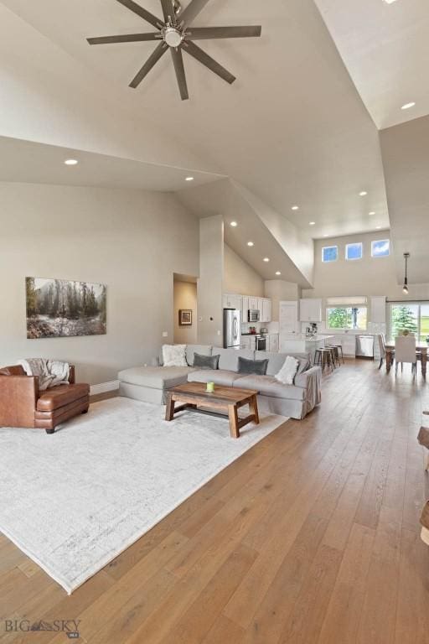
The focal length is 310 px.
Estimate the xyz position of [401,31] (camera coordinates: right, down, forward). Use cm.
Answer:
(172, -267, 282)

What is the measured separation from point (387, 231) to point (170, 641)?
12.0m

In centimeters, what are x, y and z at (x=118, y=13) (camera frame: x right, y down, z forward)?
(-98, -316, 315)

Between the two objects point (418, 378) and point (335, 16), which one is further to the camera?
point (418, 378)

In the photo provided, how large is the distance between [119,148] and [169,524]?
476 centimetres

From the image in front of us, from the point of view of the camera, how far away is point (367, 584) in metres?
1.69

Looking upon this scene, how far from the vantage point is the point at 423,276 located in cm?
969

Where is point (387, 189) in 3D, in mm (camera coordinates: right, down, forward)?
(3221, -2457, 5715)

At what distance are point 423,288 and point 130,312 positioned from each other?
944 centimetres

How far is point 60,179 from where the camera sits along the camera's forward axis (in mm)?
5023

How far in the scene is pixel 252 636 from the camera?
1.41 m

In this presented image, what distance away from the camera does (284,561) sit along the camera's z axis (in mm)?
1851

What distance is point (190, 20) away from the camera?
250cm

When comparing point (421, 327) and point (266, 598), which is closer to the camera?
point (266, 598)

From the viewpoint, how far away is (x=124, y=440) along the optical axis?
142 inches

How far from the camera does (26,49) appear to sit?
3389mm

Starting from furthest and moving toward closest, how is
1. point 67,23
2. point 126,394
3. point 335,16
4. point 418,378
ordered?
point 418,378 → point 126,394 → point 67,23 → point 335,16

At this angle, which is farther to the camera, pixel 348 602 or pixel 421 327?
pixel 421 327

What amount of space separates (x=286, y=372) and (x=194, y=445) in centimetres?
191

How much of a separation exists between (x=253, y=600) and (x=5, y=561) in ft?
4.91

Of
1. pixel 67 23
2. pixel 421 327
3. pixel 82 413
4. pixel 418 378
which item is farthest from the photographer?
pixel 421 327

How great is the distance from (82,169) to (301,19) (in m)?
3.49

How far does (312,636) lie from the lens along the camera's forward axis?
141 cm
